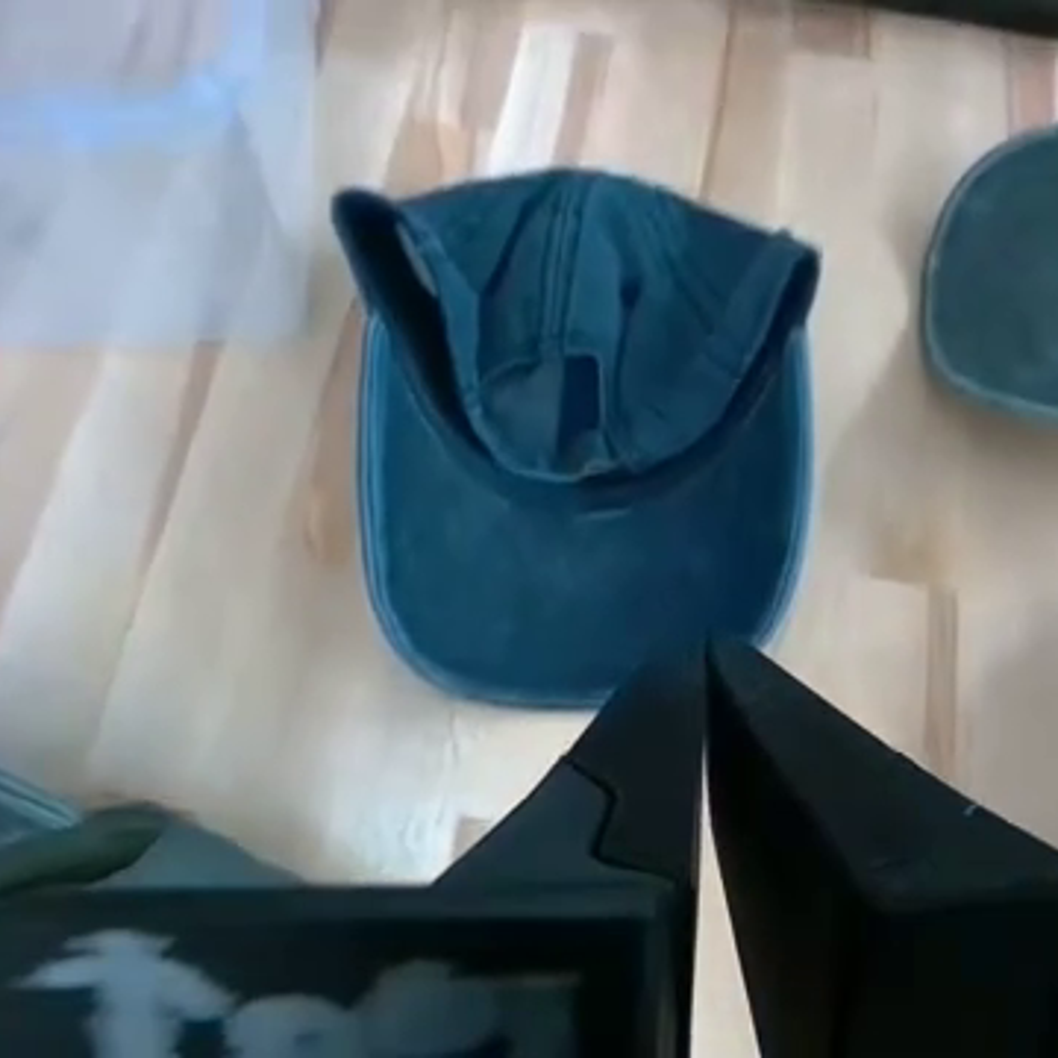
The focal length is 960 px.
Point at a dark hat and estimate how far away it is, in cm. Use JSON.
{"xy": [583, 409], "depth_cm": 37.6}
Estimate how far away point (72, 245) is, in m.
0.313
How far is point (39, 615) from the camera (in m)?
0.346
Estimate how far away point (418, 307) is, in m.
0.341
